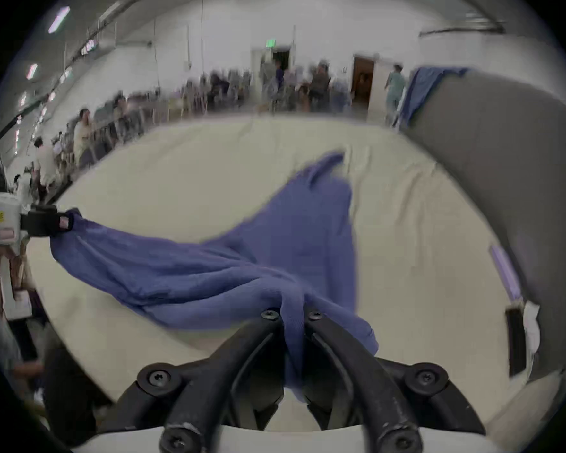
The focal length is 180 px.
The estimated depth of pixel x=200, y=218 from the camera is 34.2 centimeters.
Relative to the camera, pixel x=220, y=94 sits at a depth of 360.1 centimeters.
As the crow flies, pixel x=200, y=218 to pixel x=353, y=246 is 29.0 centimeters.
